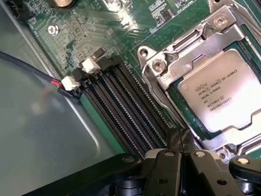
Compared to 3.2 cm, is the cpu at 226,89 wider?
yep
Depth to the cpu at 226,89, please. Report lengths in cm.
14.7 cm
